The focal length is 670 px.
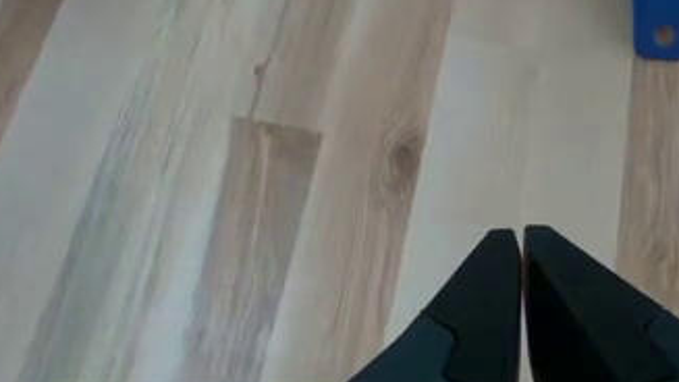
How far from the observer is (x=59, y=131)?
305mm

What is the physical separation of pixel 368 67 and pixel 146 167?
102 mm

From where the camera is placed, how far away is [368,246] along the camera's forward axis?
0.910 ft

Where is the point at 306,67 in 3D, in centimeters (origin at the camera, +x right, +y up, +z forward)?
(-1.4, 5.5, 30.3)

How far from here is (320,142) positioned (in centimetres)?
29.2

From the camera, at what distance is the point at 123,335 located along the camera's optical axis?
27.8 cm

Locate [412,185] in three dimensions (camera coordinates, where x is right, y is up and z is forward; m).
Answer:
(0.031, 0.002, 0.283)

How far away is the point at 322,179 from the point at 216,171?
4.4 cm

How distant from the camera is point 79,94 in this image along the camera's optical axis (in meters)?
0.309

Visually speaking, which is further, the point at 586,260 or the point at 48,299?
the point at 48,299

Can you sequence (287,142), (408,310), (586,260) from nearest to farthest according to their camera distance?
1. (586,260)
2. (408,310)
3. (287,142)

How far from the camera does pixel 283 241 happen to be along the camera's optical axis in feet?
0.924

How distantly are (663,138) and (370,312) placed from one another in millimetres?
147

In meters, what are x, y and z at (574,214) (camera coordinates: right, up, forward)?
(0.098, -0.010, 0.272)

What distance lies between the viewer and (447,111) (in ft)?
0.952

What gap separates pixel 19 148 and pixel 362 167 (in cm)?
14.3

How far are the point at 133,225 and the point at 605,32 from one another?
0.222 m

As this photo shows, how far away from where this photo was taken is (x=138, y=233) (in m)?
0.289

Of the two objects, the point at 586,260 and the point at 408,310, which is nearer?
the point at 586,260

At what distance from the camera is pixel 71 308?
0.928ft

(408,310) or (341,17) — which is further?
(341,17)

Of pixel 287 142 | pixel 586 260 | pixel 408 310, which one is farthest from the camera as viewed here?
pixel 287 142

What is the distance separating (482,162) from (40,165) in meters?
0.184
